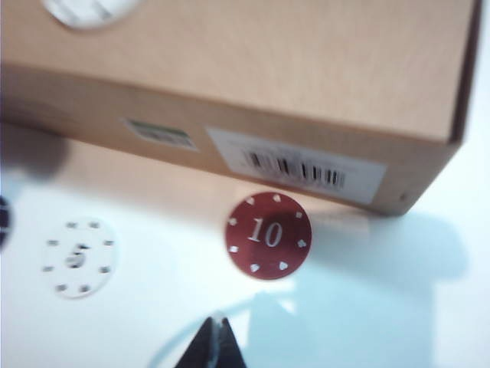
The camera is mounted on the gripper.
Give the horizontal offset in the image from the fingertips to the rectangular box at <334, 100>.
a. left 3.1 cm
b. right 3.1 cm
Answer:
b.
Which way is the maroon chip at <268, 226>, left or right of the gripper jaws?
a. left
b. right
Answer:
b.
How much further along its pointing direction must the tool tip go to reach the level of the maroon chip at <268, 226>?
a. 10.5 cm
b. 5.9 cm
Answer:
b.
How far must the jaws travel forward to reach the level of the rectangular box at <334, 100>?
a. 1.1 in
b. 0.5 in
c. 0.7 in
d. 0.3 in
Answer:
a.
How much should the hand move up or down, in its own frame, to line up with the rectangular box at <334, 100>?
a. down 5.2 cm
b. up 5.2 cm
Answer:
b.
